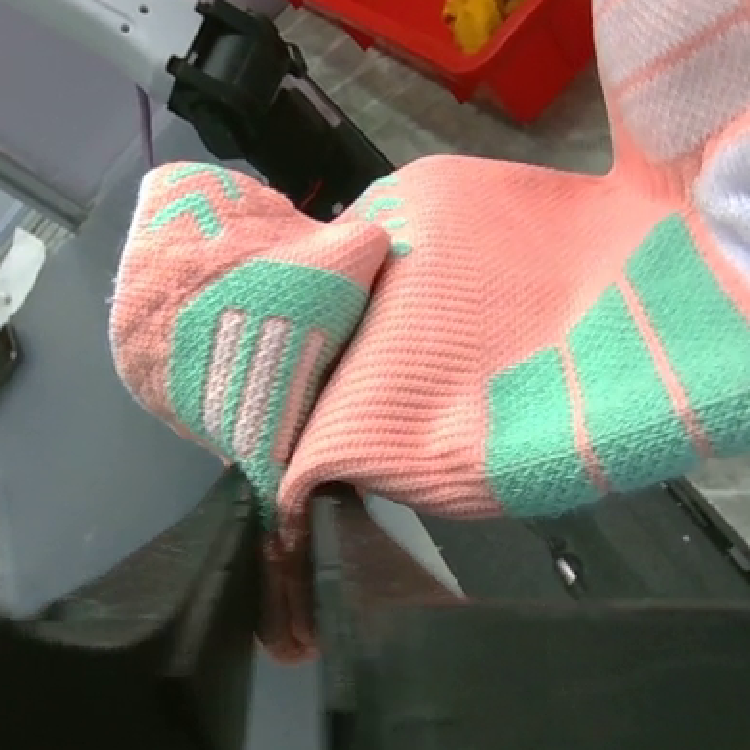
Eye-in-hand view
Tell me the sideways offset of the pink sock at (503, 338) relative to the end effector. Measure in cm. 4.1 cm to the right, roughly.
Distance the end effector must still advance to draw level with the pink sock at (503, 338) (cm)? About 1.6 cm along the axis.
